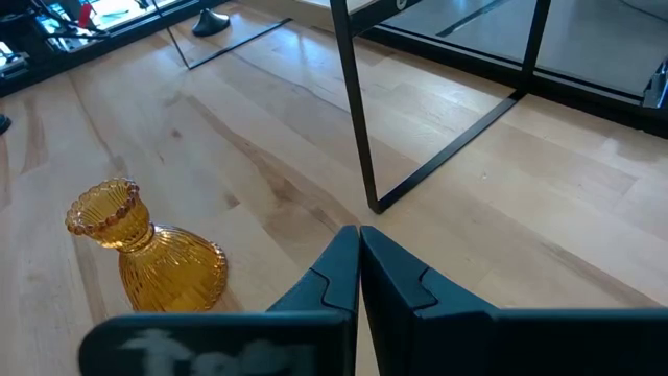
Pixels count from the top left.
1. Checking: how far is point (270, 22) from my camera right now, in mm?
The camera is 574 mm from point (270, 22).
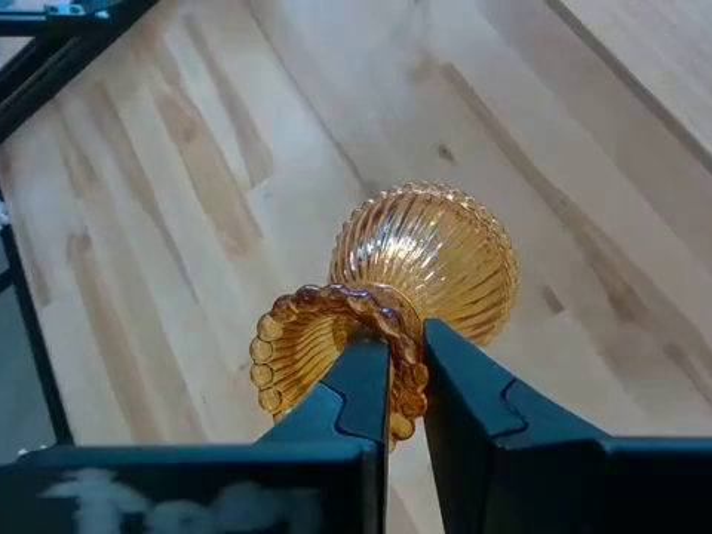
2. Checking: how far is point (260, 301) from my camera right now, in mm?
The camera is 435 mm from point (260, 301).
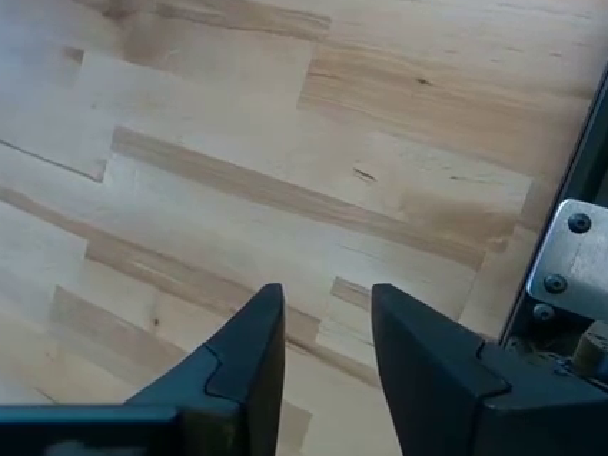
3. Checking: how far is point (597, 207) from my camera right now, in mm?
The camera is 215 mm from point (597, 207).
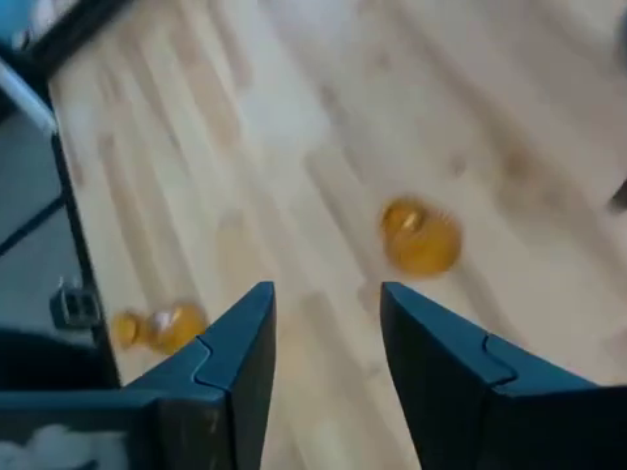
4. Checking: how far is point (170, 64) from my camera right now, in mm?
The camera is 584 mm from point (170, 64).
